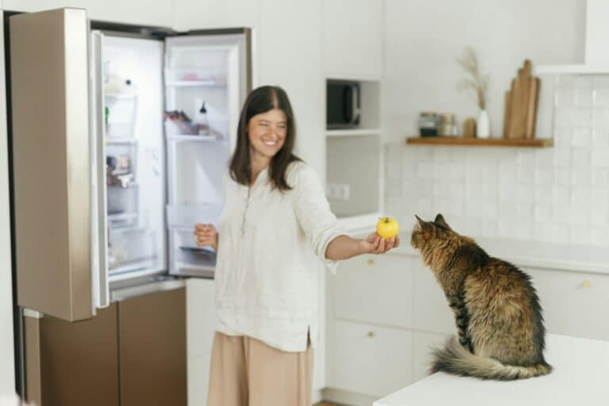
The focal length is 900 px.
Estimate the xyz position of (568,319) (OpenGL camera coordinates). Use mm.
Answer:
(1125, -499, -3842)

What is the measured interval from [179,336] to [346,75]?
160cm

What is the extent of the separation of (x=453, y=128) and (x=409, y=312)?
3.20ft

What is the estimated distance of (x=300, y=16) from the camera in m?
4.21

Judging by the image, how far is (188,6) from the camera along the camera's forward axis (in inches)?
142

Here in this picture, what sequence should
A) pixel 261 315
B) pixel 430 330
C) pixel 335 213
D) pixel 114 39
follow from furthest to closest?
pixel 335 213, pixel 430 330, pixel 114 39, pixel 261 315

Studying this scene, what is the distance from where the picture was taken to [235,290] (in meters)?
2.91

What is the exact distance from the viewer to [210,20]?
12.2 feet

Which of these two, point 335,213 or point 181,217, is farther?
point 335,213

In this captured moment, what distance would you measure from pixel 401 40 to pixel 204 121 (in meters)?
1.55

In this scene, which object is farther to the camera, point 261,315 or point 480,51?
point 480,51

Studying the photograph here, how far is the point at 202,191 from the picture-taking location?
3674 mm

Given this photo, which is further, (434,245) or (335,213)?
(335,213)

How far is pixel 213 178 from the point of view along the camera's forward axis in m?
3.66

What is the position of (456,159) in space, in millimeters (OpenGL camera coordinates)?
(781, 222, -4629)

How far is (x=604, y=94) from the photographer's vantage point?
4148 mm

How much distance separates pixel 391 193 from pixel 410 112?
45 cm

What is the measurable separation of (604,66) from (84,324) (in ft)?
7.74

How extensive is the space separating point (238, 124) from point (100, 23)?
73cm

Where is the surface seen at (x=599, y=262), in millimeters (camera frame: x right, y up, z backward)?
(1243, -249, -3799)

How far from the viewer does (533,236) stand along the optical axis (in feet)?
14.4

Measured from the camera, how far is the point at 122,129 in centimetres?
362

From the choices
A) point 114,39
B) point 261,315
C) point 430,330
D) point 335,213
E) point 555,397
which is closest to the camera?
point 555,397
